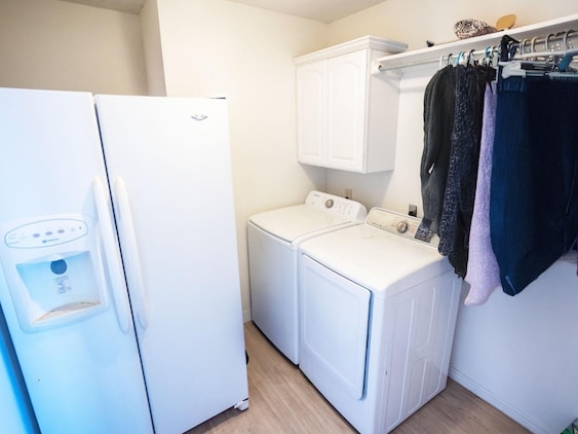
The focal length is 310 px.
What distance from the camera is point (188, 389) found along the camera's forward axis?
167cm

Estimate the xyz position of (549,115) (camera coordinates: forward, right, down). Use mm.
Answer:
(1088, 960, -372)

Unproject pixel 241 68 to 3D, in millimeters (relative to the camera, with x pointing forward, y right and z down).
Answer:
(2281, -340, -1083)

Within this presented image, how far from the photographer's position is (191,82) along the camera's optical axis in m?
2.11

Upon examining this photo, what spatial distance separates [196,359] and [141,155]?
3.48 ft

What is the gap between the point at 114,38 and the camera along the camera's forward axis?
7.30 ft

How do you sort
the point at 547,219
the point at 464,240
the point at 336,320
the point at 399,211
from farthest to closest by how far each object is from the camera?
1. the point at 399,211
2. the point at 336,320
3. the point at 464,240
4. the point at 547,219

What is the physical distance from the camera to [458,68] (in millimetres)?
1155

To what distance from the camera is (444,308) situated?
1690mm

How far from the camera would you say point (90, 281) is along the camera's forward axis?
54.1 inches

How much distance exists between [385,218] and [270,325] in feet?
3.87

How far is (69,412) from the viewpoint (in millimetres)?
1399

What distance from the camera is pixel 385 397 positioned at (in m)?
1.56

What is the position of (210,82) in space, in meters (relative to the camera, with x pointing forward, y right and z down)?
(2.19, -0.54, -0.93)

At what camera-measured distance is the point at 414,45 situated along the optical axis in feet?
6.28

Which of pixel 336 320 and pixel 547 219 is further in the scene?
pixel 336 320

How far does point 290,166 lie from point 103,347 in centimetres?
182

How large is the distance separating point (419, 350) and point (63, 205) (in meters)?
1.79

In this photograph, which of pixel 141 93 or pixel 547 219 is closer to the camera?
pixel 547 219

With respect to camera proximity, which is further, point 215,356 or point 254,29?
point 254,29

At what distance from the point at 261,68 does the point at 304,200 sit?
3.71 feet

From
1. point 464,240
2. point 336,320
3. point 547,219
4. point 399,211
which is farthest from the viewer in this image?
point 399,211

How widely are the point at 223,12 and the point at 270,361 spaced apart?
2465mm
